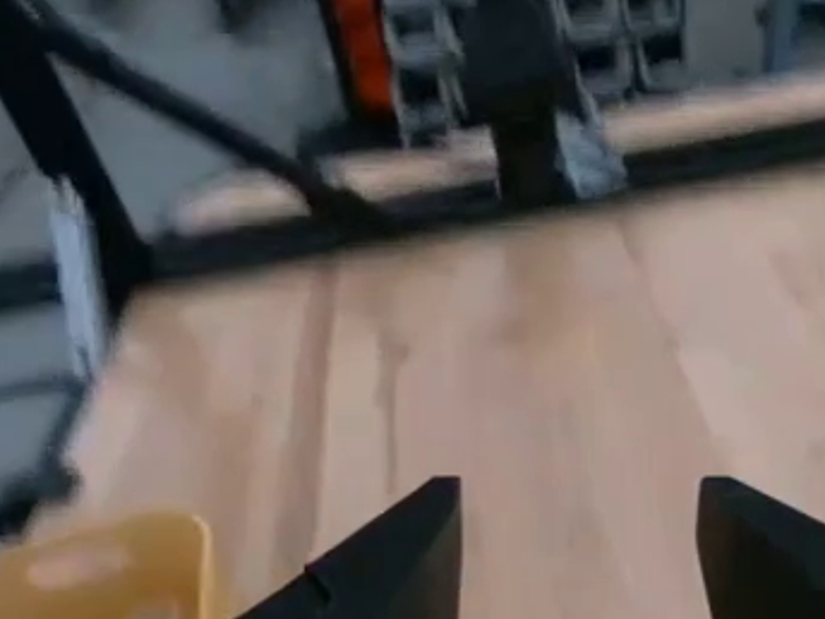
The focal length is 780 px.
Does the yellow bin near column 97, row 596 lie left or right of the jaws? Left.
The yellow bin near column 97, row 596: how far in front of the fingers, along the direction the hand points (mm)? About 216mm.
